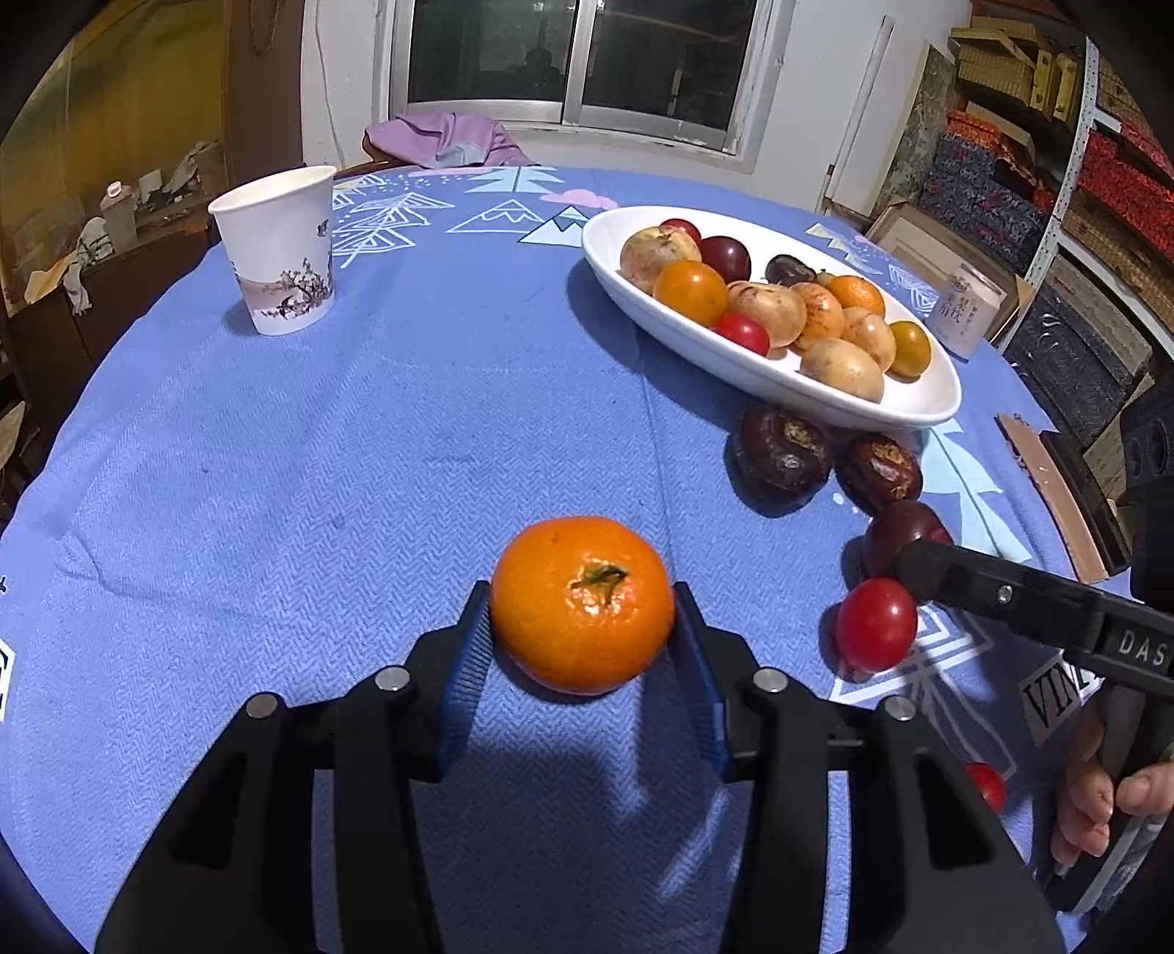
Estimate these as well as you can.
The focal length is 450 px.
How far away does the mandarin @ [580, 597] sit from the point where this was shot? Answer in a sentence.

It's roughly 95 mm from the lens.

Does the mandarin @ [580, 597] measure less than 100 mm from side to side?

yes

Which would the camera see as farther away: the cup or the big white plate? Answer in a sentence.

The big white plate is further away.

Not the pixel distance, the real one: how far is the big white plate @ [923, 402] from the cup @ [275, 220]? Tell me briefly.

About 366 mm apart.

